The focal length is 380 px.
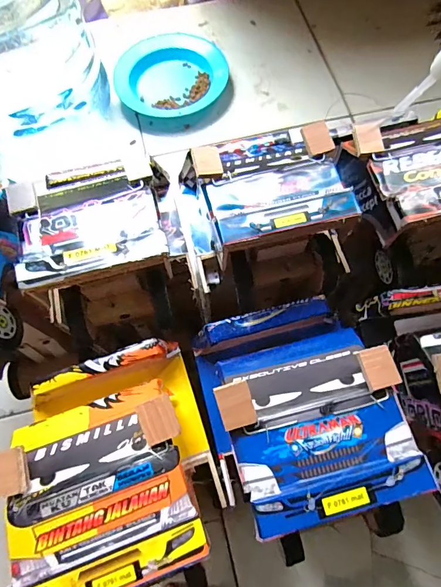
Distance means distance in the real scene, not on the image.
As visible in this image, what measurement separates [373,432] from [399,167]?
0.622 feet

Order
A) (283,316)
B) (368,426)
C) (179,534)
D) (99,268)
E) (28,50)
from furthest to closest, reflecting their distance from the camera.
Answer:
(28,50) > (283,316) > (99,268) > (368,426) > (179,534)

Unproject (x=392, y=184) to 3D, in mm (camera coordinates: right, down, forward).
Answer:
(126, -80, 279)

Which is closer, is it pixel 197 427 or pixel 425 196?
pixel 425 196

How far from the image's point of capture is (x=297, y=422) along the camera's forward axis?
0.735 feet

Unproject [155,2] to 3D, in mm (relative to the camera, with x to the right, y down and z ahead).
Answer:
(-158, -704, 920)

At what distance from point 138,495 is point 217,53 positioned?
0.778 meters

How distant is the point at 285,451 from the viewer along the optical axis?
0.218m

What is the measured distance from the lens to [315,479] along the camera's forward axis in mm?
210

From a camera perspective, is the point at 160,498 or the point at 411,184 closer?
the point at 160,498

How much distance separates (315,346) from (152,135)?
591mm

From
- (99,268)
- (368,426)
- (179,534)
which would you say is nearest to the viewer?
(179,534)

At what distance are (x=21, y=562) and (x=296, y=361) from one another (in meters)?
0.191

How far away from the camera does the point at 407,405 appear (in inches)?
11.33

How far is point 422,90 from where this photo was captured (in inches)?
8.81

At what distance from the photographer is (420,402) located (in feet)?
0.884

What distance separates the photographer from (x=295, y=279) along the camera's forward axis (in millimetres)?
313

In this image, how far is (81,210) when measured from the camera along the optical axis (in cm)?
27.7

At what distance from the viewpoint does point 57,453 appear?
0.759ft

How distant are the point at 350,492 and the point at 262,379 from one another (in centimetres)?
7.9

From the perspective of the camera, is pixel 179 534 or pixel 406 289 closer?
pixel 179 534

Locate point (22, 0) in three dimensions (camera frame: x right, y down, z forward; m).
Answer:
(-0.238, -0.353, 0.458)

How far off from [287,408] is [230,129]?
2.014 ft
